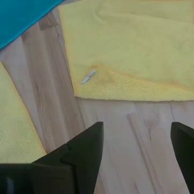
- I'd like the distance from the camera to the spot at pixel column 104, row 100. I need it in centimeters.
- The depth is 32.4 cm.
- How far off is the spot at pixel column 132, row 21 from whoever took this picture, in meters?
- 0.354 m or so.
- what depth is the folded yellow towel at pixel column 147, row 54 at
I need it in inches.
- That's 13.0 in.
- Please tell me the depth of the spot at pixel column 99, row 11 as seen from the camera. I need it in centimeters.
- Approximately 37.7 cm.
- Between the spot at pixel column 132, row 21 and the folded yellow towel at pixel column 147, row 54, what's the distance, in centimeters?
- It's about 8.0 cm.
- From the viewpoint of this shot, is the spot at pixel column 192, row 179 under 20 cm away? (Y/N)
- Y.
